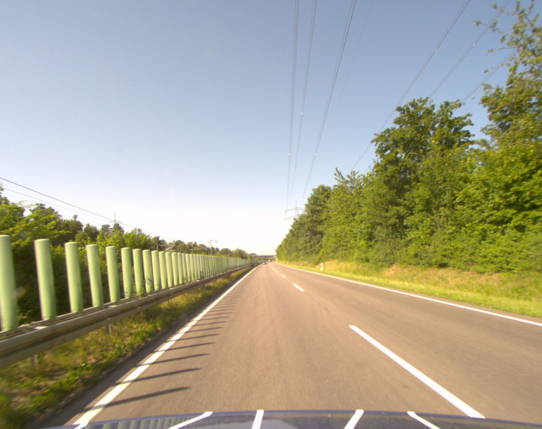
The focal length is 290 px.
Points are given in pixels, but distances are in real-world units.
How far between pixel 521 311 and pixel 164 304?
9.76 meters

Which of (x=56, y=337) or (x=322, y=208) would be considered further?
(x=322, y=208)

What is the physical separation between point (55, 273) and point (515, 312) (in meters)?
12.4

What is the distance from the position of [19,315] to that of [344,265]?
32160mm

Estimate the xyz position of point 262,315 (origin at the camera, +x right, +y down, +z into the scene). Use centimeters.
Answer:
(-28, 308, 863)

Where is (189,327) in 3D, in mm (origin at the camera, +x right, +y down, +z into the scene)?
(-2144, 2927, 7213)

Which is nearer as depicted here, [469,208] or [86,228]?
[469,208]

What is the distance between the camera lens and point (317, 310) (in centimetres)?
922

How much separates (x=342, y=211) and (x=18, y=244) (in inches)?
1389

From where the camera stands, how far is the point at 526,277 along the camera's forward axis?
1075cm

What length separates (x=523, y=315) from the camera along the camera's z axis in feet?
24.2

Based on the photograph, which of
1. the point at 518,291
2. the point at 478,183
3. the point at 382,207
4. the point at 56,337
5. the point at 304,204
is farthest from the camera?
the point at 304,204

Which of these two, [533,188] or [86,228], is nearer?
[533,188]

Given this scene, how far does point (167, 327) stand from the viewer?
6938 mm

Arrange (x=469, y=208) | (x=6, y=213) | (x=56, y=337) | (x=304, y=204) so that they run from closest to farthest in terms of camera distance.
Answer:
(x=56, y=337)
(x=6, y=213)
(x=469, y=208)
(x=304, y=204)

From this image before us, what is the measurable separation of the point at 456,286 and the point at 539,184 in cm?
484

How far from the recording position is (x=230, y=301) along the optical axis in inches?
473

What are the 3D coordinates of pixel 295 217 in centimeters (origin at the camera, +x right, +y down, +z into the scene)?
(629, 100, 7907)

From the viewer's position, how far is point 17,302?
5.80 metres

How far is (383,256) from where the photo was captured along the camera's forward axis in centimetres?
2325

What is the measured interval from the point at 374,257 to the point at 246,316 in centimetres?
1943

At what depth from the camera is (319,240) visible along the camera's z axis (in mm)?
51816

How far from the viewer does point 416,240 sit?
20.0 metres
